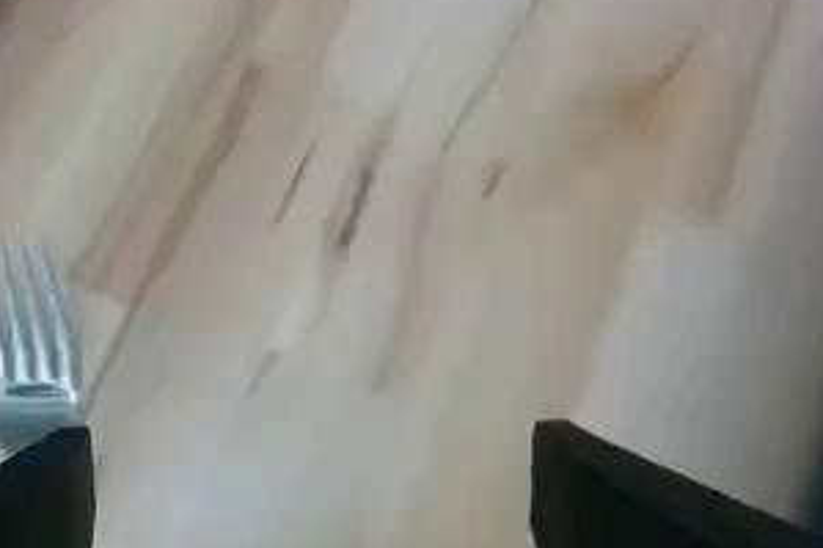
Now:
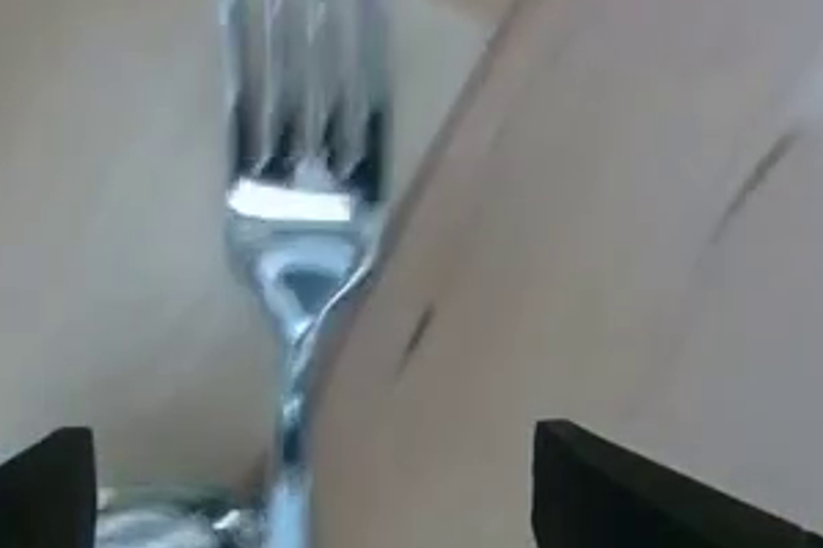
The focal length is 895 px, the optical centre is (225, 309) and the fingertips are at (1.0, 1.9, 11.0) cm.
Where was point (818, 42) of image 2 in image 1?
[281, 307]
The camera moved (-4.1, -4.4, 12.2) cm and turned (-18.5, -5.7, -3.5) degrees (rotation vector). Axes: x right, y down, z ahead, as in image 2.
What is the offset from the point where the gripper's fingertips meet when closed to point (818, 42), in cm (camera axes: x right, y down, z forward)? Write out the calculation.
In image 1: (281, 307)
Lens distortion: small
Without the rotation = (281, 307) rotated by (18.5, 5.7, 3.5) degrees = (387, 12)
Shift in x = 387 - 818 = -431 px
Pixels from centre = 387 - 225 = 162 px
Depth = (focal length * move right - pixels from centre * move ahead) / shift = (895 * (-4.1) - 162 * 12.2) / (-431) = (-3669.5 - 1976.4) / (-431) = -5645.9 / (-431) = 13.1 cm
Right of the camera ~ 8.8 cm
Down from the camera ~ -4.0 cm
From the fingertips = (right, down, depth) - fingertips = (8.8, -4.0, 13.1) - (1.0, 1.9, 11.0) = (7.8, -5.9, 2.1) cm
If I closed now, would that point be between the fingertips? no
